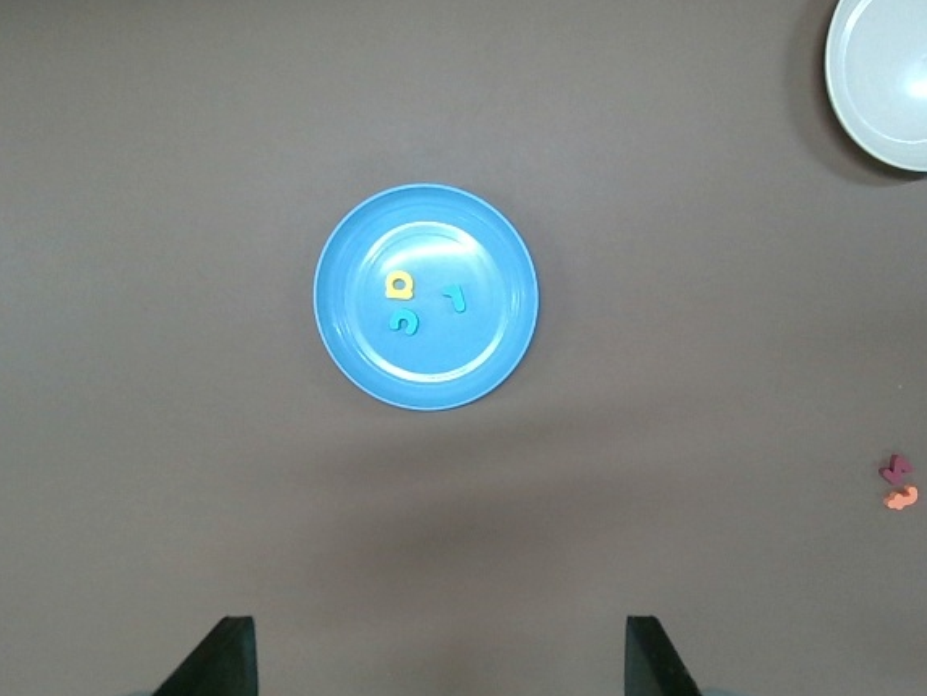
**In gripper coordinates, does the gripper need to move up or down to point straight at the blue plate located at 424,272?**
Up

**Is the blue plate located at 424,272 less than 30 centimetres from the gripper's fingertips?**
No

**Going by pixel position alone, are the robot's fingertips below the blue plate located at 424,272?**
Yes

